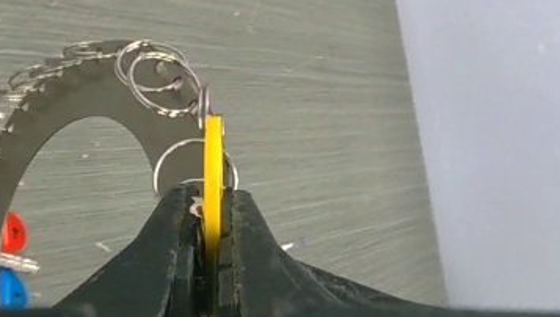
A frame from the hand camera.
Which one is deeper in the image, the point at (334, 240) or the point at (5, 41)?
The point at (334, 240)
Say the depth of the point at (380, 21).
71.2 centimeters
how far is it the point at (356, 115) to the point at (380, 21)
13.5 centimeters
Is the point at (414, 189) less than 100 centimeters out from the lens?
Yep
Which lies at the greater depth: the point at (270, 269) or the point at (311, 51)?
The point at (311, 51)
